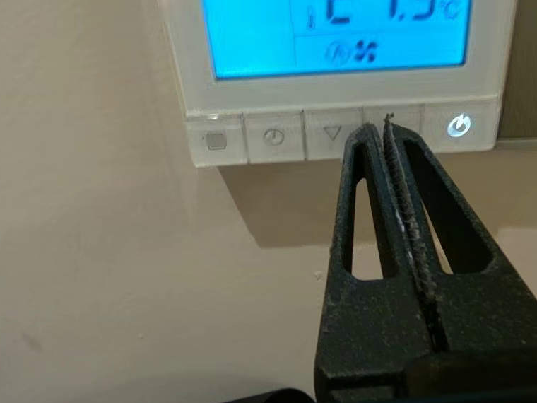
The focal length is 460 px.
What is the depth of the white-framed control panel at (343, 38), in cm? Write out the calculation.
True size ≈ 8.2 cm
Opposite edges: (169, 38), (511, 38)
Size in pixels = 511 - 169 = 342 px
Distance = focal length · true size / size in pixels = 460 · 8.2 / 342 = 11.0 cm
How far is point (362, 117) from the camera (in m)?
0.118
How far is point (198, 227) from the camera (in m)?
0.157
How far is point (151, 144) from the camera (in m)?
0.141
